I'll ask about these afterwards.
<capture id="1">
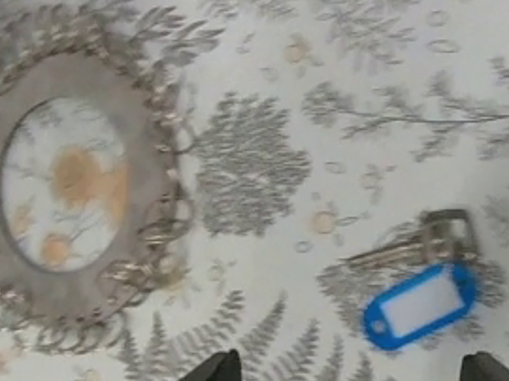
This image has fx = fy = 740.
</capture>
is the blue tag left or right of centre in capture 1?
Right.
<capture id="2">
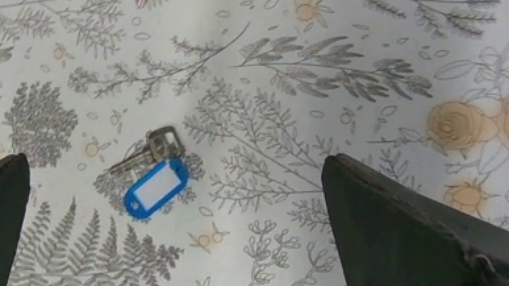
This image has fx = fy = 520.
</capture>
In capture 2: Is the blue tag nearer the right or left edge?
Left.
